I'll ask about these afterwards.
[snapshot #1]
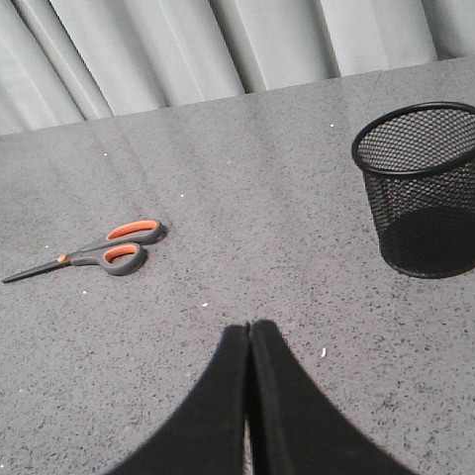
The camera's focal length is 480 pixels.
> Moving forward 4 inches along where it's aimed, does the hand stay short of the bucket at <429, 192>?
Yes.
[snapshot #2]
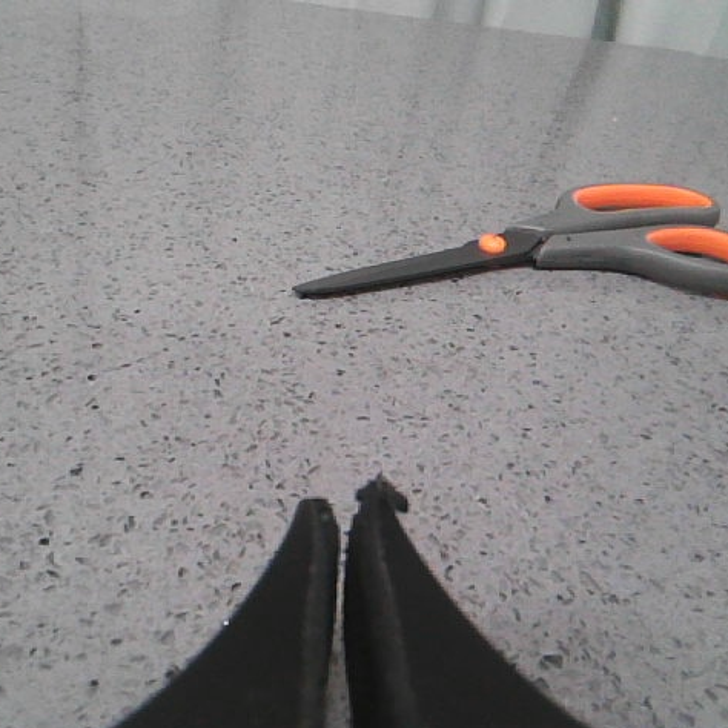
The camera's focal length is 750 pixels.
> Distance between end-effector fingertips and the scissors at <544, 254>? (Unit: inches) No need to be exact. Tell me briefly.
8 inches, roughly.
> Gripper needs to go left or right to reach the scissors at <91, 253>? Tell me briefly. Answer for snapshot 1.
Left, as far as I can tell.
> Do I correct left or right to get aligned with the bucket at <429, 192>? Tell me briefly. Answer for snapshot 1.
Right for the bucket at <429, 192>.
